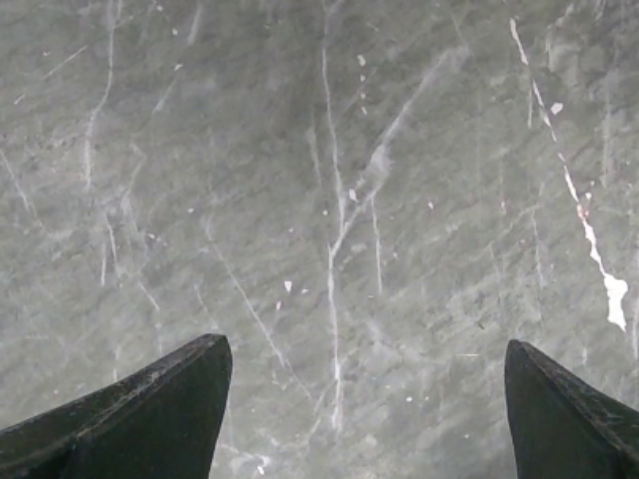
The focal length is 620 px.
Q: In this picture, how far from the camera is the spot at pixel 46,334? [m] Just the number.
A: 0.37
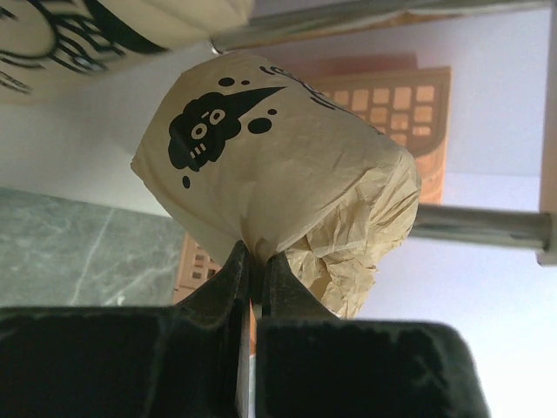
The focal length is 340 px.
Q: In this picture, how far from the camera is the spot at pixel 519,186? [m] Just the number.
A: 0.56
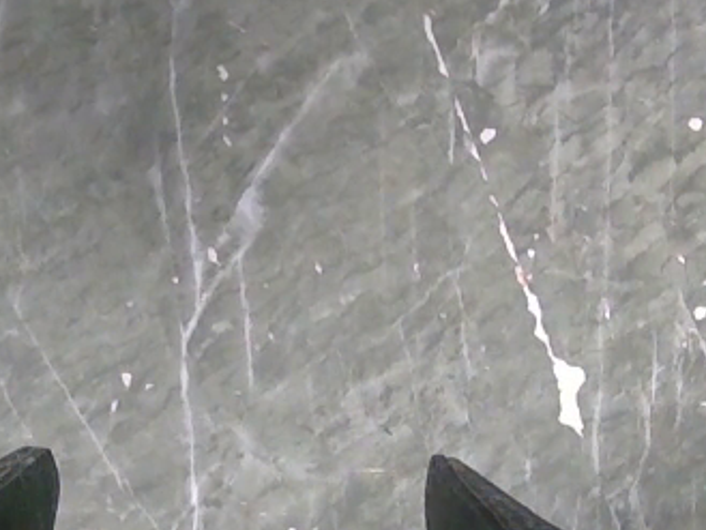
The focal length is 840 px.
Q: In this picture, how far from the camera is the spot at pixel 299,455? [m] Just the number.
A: 0.38
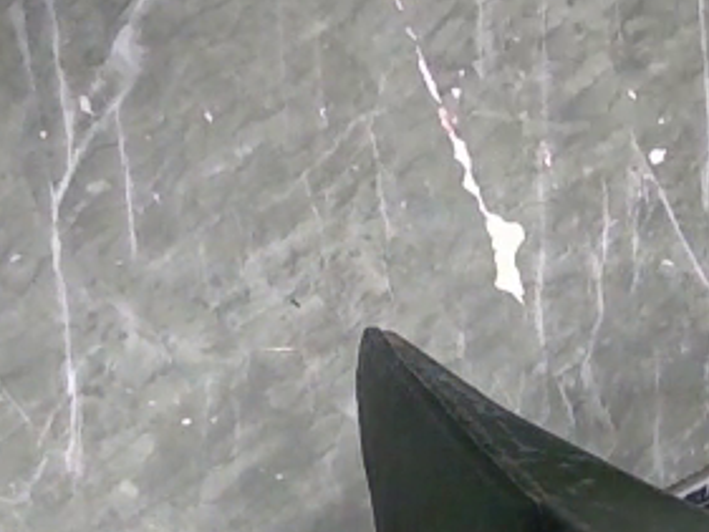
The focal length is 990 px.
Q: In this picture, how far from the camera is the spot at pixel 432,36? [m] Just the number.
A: 0.42
